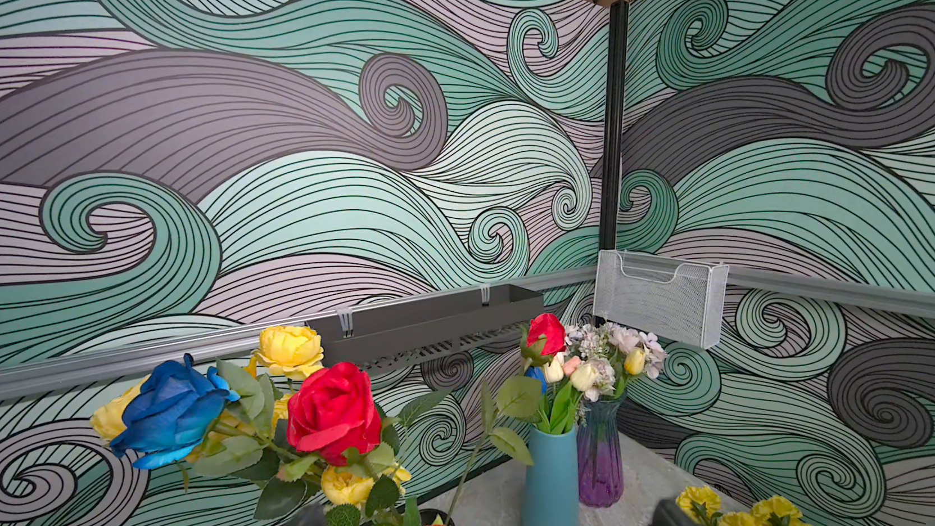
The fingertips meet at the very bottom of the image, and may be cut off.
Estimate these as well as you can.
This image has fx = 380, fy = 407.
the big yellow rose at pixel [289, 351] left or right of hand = left
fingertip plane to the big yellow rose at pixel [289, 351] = 21.4 centimetres
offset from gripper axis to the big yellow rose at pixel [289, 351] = left by 17.3 centimetres; down by 10.0 centimetres
